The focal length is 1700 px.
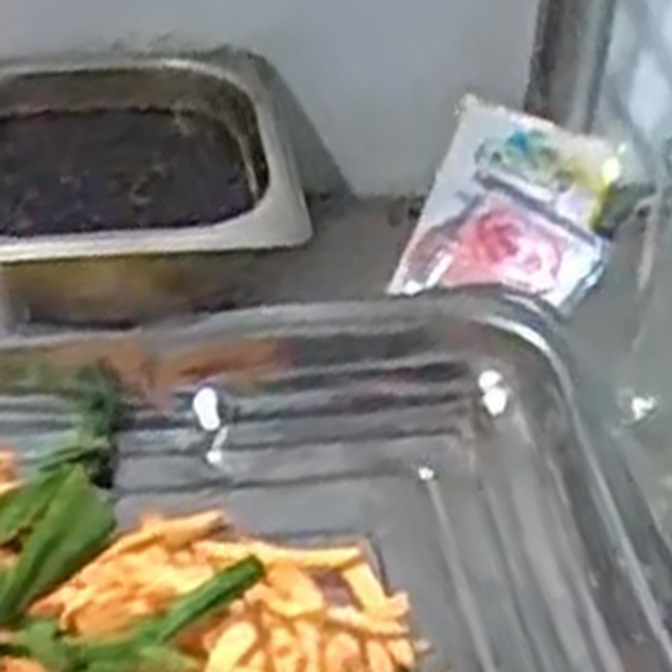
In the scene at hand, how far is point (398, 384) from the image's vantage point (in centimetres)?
72.4

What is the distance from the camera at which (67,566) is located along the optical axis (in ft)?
1.916

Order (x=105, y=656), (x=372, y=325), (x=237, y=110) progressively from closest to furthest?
(x=105, y=656) < (x=372, y=325) < (x=237, y=110)

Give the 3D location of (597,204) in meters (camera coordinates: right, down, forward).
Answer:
(0.126, -0.064, 0.832)

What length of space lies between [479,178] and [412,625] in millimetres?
266

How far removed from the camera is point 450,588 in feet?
2.202

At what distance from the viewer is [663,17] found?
2.778ft

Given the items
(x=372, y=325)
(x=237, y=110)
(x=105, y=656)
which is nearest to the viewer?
(x=105, y=656)

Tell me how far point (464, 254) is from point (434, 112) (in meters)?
0.125

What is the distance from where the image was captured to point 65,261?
28.93 inches

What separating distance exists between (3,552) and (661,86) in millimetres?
434

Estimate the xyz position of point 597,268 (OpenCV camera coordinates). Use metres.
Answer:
(0.121, -0.031, 0.800)

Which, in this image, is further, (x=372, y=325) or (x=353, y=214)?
(x=353, y=214)

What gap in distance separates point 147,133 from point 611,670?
1.157 feet

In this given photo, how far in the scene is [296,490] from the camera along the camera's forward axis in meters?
0.694

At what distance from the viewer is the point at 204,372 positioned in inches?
28.23

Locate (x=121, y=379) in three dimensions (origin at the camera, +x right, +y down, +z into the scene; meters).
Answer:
(-0.089, 0.018, 0.705)

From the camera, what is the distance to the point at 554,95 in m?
0.825

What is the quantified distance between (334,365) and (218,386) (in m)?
0.050

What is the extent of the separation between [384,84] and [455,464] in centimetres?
26.7

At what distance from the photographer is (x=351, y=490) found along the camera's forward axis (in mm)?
693

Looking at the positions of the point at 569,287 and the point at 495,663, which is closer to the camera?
the point at 495,663

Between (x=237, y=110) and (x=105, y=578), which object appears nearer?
(x=105, y=578)
